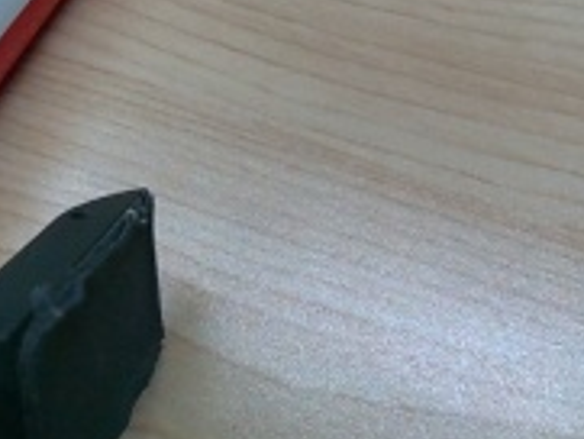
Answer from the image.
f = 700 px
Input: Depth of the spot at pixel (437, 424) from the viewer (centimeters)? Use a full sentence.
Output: The estimated depth of the spot at pixel (437, 424) from the camera is 9.8cm.
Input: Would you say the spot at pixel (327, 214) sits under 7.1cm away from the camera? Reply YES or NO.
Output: NO.
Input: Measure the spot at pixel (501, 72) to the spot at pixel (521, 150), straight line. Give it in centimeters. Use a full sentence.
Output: distance from the spot at pixel (501, 72) to the spot at pixel (521, 150) is roughly 1.7cm
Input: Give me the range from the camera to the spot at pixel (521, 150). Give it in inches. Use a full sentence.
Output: In camera coordinates, the spot at pixel (521, 150) has a depth of 4.6in.
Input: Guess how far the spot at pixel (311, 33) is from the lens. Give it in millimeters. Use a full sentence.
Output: The spot at pixel (311, 33) has a depth from the camera of 131mm.
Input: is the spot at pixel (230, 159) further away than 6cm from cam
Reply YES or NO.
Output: YES.
